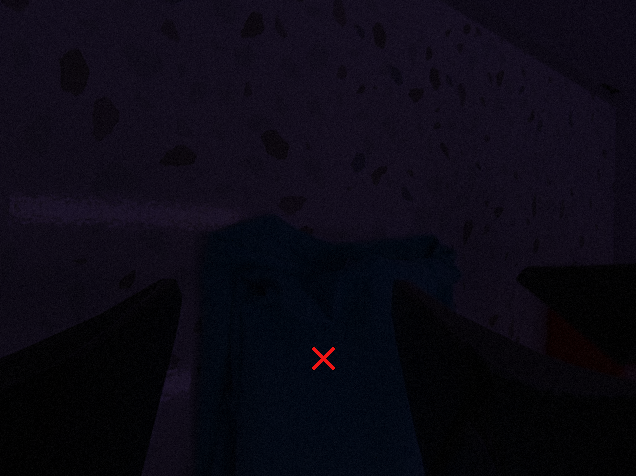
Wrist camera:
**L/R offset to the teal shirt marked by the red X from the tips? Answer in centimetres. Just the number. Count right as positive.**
1.7

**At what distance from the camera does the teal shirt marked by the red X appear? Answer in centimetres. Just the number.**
24.3

